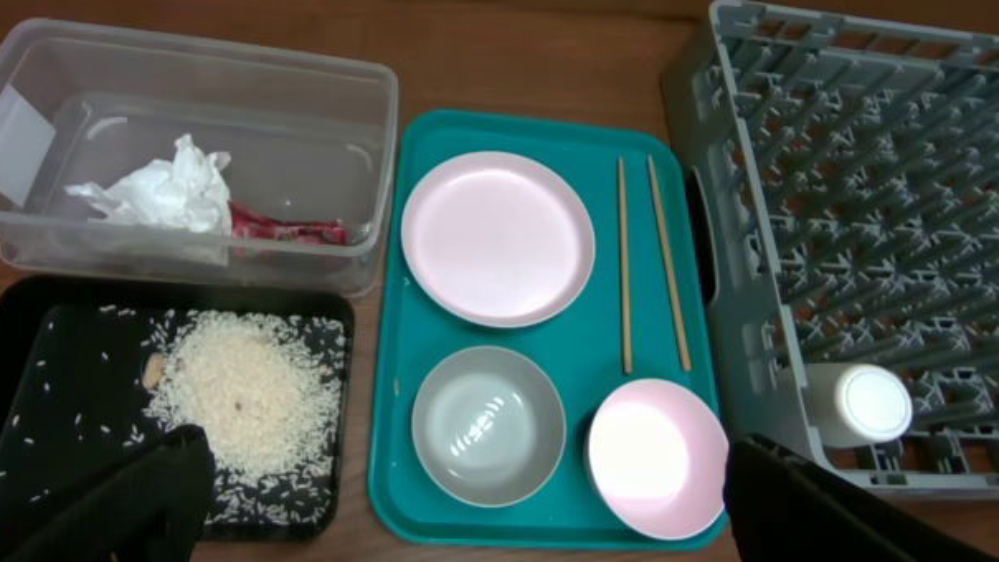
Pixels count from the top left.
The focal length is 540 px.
In which lateral direction, left or right, does the white cup sit relative to the gripper? That's right.
Is the white cup still farther away than 10cm along the line the tool tip is pointing? Return a boolean. true
